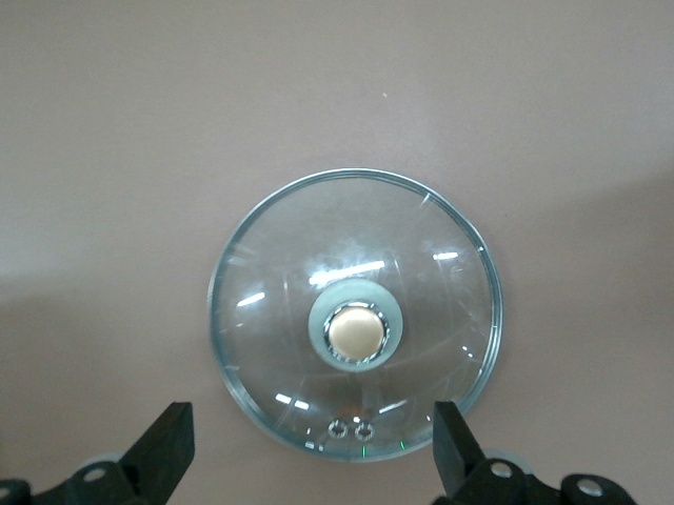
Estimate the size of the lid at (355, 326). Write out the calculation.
Real size ≈ 24.0 cm
Endpoints: (355, 169), (355, 460)
Apparent size = 460 - 169 = 291 px
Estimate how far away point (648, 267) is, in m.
0.331
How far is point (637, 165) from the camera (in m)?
0.330
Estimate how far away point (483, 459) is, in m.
0.114
